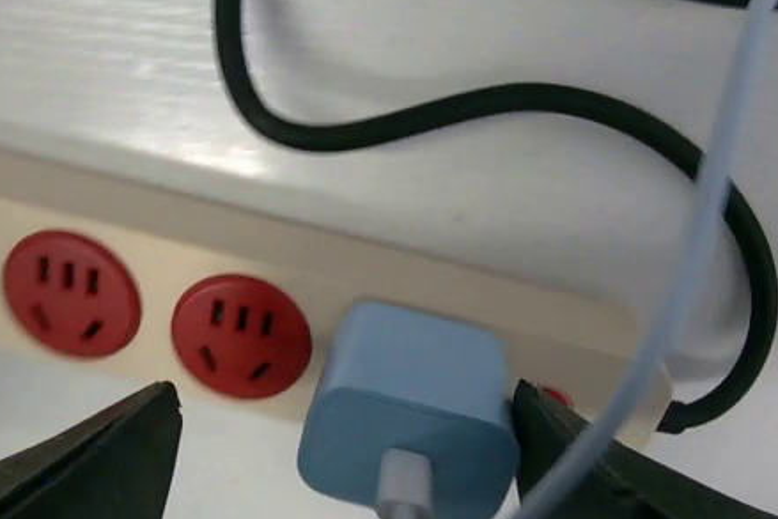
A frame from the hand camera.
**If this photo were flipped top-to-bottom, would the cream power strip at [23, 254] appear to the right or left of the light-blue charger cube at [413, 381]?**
left

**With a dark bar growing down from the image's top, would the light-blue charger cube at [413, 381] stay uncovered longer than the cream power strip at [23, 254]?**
yes

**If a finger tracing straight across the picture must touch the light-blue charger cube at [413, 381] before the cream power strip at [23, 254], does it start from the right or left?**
right

